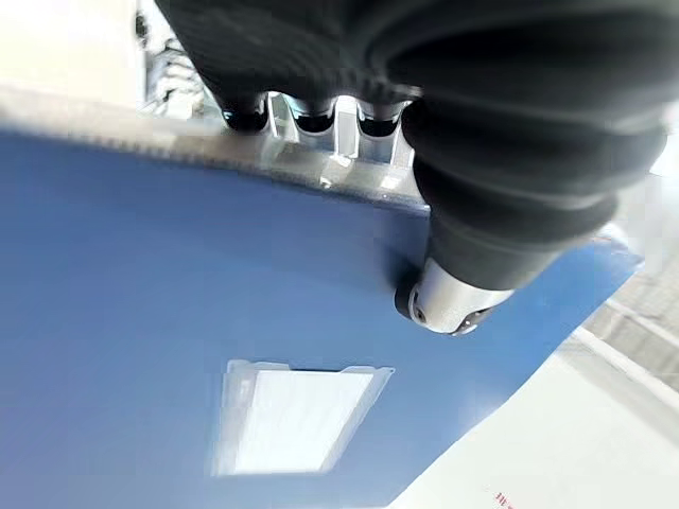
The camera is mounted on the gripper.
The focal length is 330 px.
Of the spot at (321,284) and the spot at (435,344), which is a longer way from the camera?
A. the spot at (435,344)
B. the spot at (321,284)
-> A.
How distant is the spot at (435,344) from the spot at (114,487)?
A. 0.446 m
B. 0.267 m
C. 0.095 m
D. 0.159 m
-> D.
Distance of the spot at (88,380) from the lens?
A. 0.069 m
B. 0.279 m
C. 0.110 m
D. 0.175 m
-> C.
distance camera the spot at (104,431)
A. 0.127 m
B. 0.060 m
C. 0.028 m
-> A.
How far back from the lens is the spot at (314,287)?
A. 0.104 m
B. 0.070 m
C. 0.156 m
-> A.
